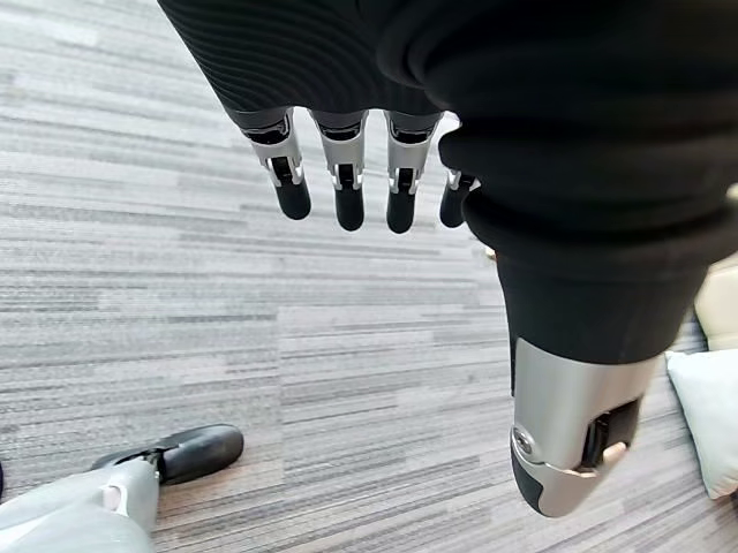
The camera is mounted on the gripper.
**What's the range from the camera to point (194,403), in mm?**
543 mm

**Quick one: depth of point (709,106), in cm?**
4.0 cm

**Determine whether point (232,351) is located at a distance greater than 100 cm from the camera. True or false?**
false

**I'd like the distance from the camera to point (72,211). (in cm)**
55.0 cm

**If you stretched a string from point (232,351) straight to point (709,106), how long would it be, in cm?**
61.6 cm

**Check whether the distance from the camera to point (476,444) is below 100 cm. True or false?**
true

